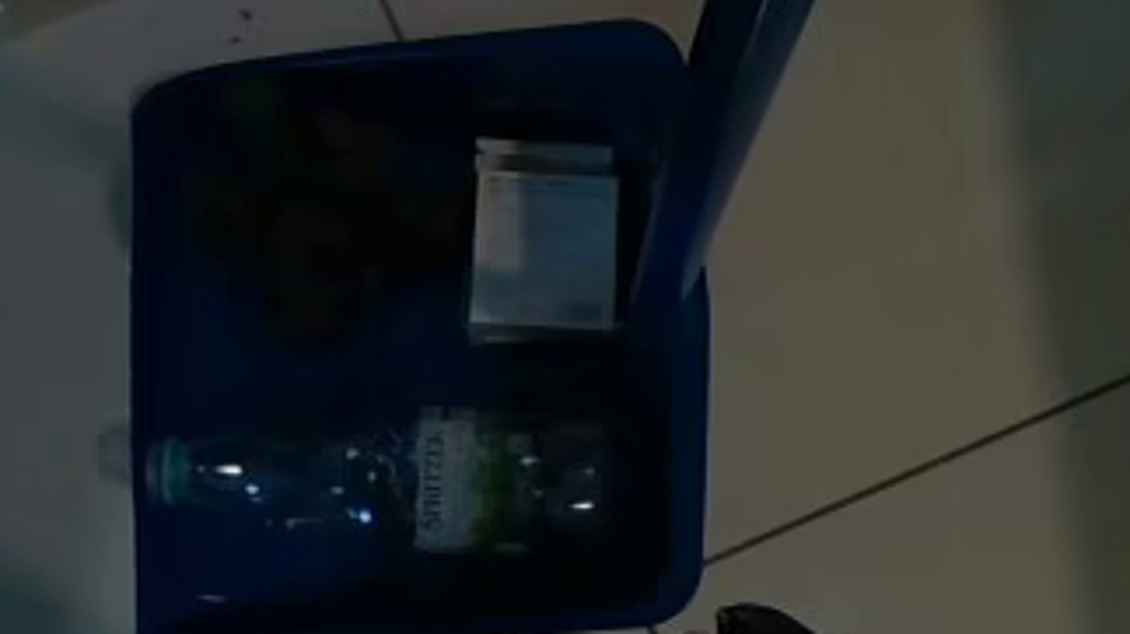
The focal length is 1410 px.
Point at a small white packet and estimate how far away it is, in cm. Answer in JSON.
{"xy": [540, 232], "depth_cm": 64.9}
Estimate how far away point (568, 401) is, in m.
0.652
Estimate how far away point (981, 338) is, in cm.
68.2
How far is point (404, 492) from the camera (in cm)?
61.6
